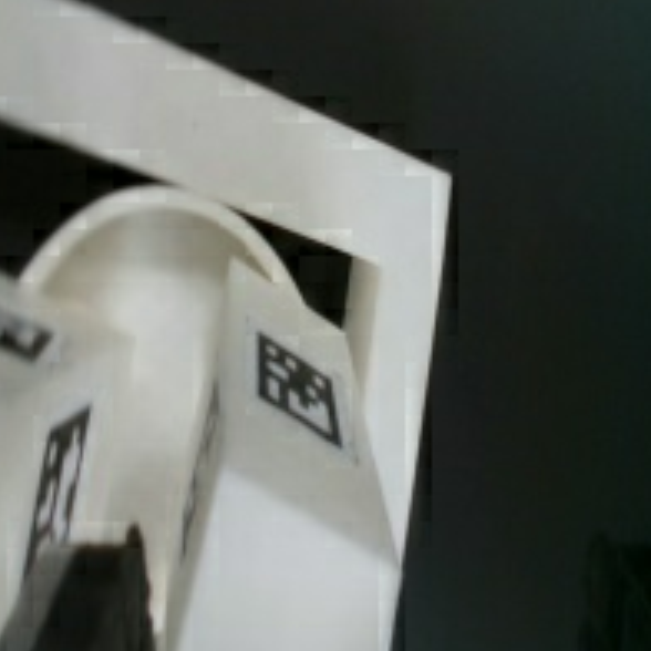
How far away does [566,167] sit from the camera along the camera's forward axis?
20.4 centimetres

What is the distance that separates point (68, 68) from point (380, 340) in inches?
3.64

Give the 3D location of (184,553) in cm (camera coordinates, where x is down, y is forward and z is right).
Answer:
(2.5, 10.2, -2.7)

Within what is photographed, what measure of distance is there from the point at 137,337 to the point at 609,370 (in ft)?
0.604

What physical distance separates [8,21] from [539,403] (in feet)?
0.628

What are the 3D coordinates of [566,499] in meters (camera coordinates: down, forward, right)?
(0.040, 0.218, 0.099)

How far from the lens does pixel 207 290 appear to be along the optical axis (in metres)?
0.163

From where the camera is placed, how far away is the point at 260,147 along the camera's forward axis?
5.60 inches

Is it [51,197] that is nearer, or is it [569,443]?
[51,197]

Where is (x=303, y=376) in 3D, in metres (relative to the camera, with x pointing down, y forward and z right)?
(0.007, 0.120, -0.005)

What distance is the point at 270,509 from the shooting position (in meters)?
0.085

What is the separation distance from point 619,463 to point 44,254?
219 mm

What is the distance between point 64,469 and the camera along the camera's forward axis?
0.358 feet

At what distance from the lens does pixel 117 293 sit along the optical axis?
0.156m

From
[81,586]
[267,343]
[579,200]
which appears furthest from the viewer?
[579,200]

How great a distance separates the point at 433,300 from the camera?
0.528 ft

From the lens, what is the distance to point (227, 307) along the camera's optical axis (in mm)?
125

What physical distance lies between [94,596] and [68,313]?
7.1cm

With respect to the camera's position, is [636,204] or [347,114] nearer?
[347,114]

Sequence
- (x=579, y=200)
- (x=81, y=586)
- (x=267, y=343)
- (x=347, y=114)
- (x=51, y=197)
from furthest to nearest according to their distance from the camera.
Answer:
(x=579, y=200) > (x=347, y=114) > (x=51, y=197) > (x=267, y=343) > (x=81, y=586)

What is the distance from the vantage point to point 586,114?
20.4 cm

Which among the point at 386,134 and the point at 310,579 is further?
the point at 386,134

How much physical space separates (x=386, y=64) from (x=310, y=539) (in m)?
0.121
